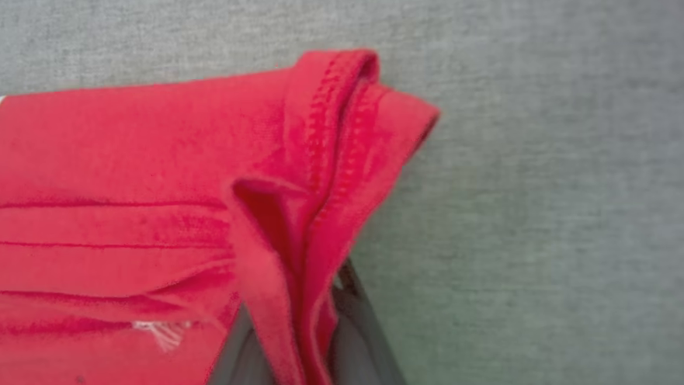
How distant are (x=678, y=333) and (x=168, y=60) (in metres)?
0.17

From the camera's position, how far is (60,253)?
120 mm

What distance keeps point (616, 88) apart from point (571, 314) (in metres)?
0.06

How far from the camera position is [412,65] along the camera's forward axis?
0.12 metres

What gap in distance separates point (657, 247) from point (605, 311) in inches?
0.86

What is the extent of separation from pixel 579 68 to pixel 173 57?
0.12m

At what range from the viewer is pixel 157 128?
0.368ft

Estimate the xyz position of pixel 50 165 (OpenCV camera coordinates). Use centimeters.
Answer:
(-9.6, -0.9, 11.6)

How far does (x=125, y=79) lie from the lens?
4.90 inches

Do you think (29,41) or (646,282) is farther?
(29,41)

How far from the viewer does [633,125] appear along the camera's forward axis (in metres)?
0.11

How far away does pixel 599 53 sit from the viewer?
0.363ft

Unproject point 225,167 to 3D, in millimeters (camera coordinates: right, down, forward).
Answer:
(-34, -7, 110)

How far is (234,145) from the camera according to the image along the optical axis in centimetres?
10.9

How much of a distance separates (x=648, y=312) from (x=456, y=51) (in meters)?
0.09

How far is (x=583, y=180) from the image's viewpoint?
0.11 meters

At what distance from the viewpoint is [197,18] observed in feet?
0.40

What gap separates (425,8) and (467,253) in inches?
2.82

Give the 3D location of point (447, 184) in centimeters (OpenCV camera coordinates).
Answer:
(3.0, -0.2, 11.3)
